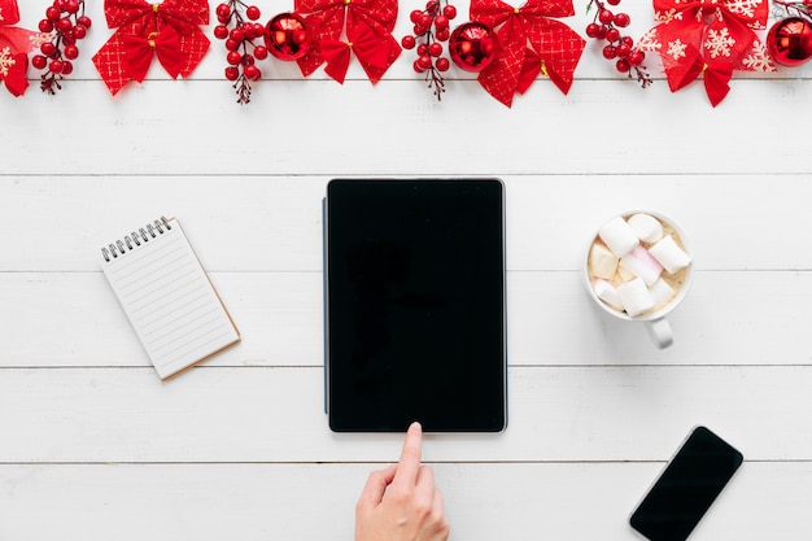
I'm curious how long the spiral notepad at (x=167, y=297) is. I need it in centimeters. It's 14.6 centimeters long.
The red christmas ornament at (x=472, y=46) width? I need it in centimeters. 4.8 centimeters wide.
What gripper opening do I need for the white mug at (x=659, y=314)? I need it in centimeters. 9.4 centimeters or so.
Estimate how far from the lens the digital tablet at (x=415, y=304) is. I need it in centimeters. Around 97.1 centimeters.
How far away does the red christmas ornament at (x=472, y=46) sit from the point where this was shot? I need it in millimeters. It's about 955 millimeters away.
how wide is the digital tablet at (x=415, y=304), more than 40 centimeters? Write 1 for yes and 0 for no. 0
